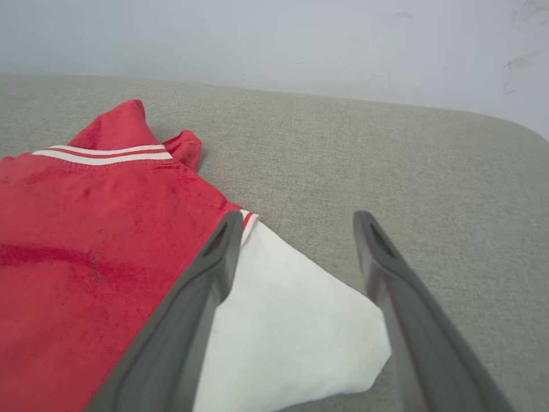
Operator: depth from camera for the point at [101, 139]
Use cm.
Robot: 25.2 cm
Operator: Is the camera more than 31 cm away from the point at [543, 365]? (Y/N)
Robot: N
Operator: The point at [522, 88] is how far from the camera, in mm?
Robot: 446 mm
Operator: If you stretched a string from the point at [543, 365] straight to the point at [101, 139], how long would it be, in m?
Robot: 0.374 m
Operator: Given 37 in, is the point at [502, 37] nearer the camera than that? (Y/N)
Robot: Y
